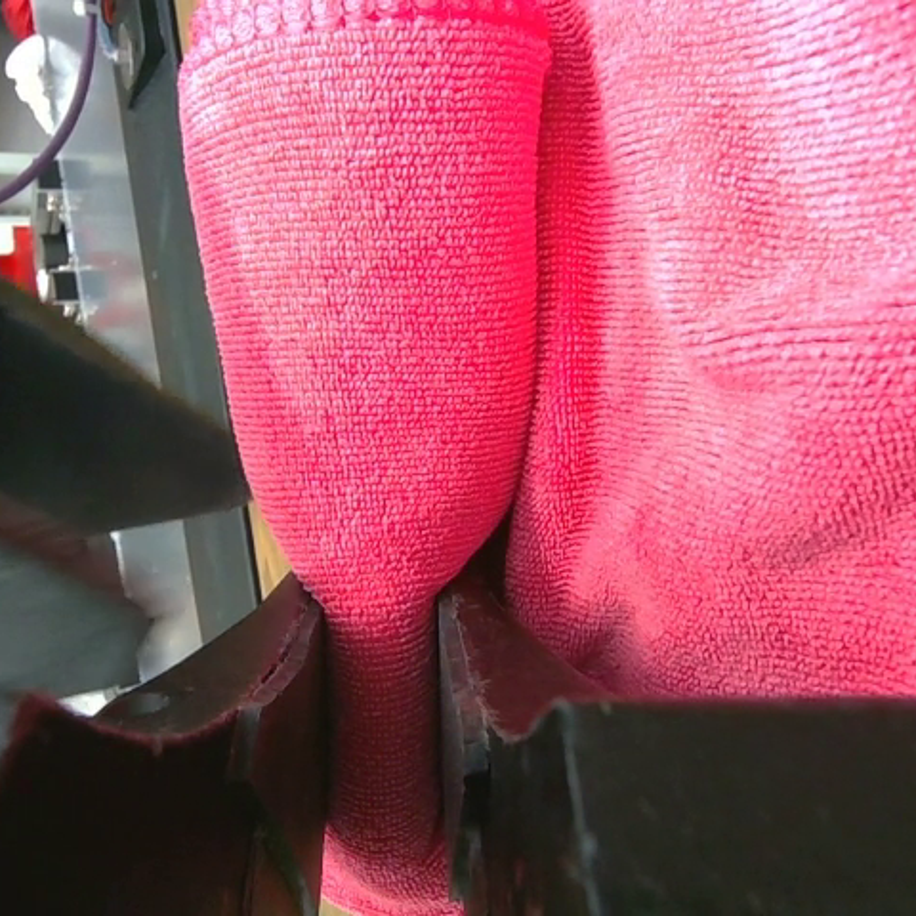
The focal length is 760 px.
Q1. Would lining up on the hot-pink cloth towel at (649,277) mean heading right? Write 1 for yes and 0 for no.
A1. 1

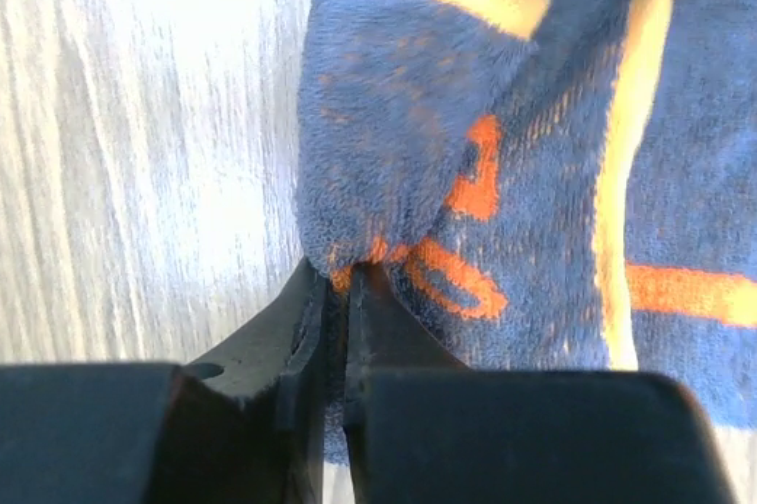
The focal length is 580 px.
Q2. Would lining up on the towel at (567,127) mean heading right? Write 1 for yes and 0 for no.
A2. 1

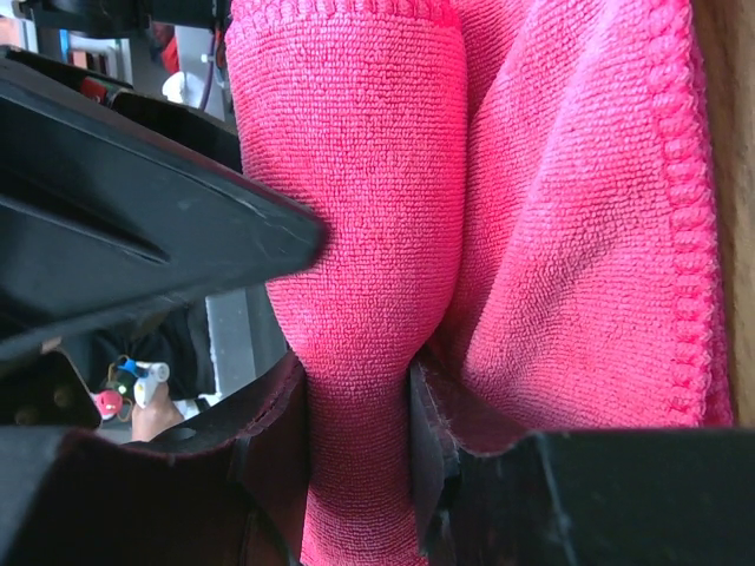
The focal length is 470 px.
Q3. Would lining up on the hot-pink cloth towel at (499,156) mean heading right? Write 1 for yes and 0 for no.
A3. 1

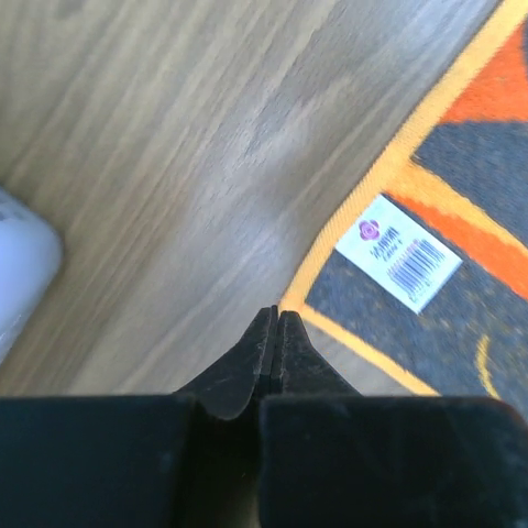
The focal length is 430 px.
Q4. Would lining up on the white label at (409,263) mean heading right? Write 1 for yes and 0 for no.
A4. 1

